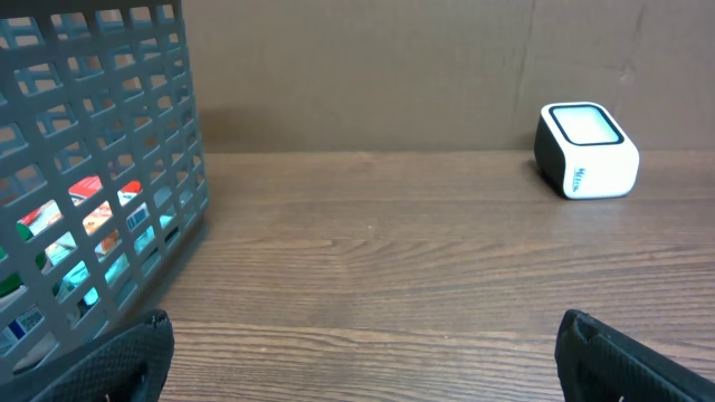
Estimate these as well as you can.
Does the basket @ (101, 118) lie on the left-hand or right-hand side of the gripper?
left
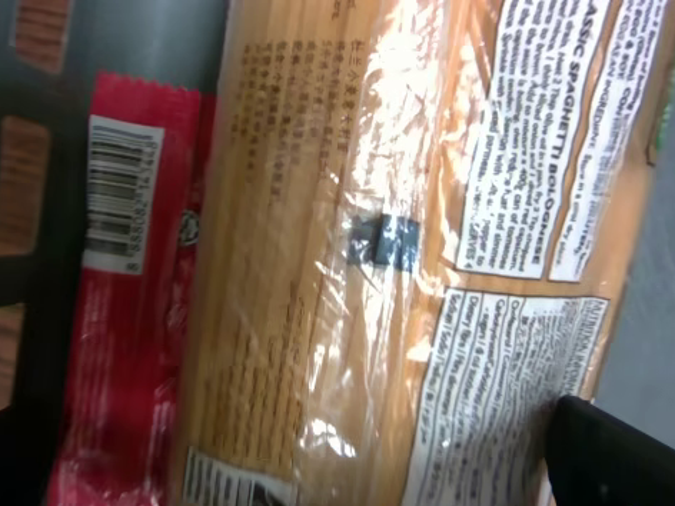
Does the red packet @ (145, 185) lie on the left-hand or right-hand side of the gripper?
left
